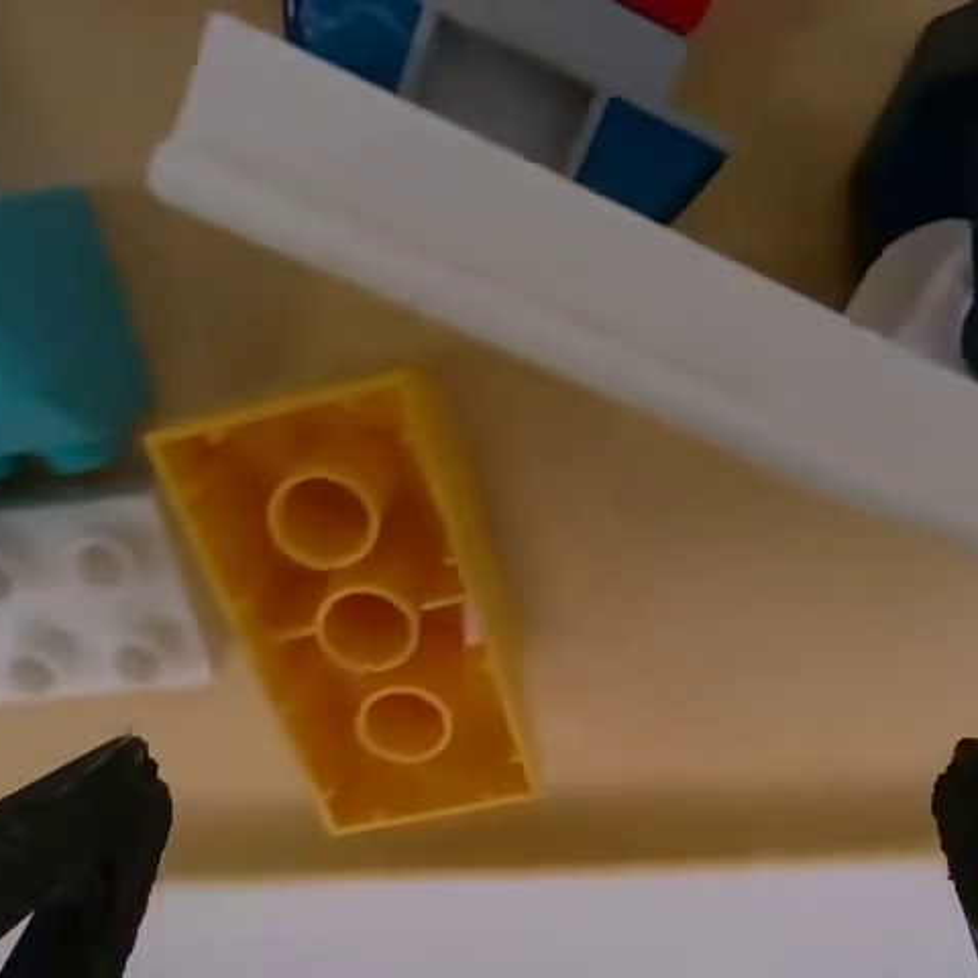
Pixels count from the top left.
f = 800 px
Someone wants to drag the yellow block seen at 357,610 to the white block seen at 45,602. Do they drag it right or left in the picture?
Left.
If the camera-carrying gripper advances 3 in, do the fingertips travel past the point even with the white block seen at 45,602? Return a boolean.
True
